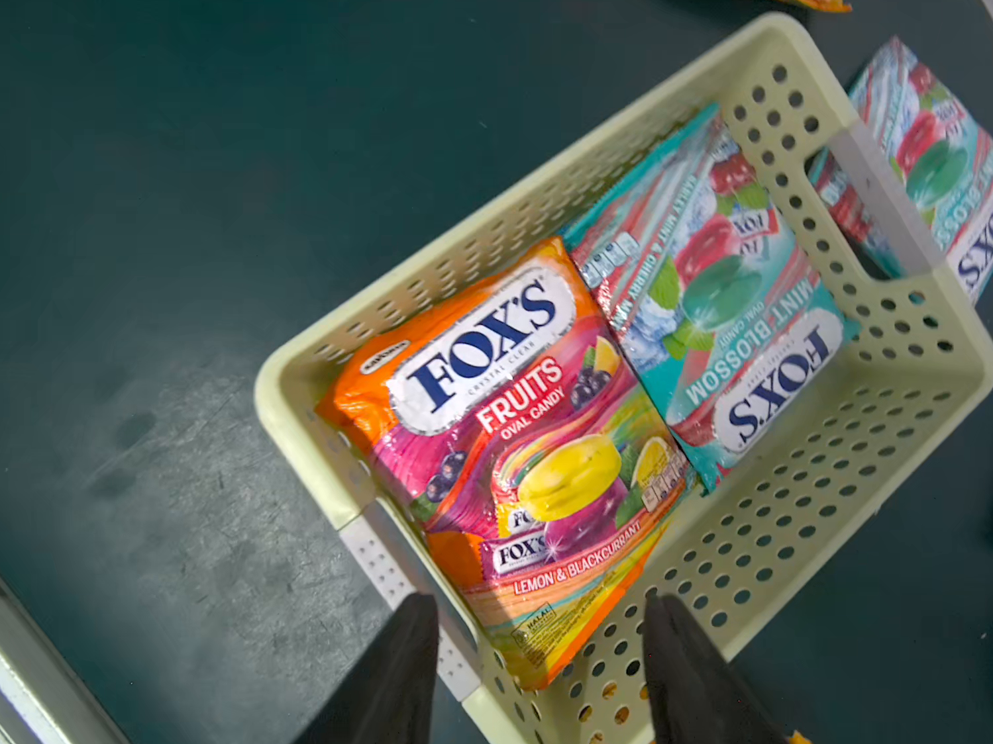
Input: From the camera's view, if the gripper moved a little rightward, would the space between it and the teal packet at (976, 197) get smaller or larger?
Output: smaller
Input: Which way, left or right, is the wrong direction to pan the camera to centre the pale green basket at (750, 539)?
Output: left
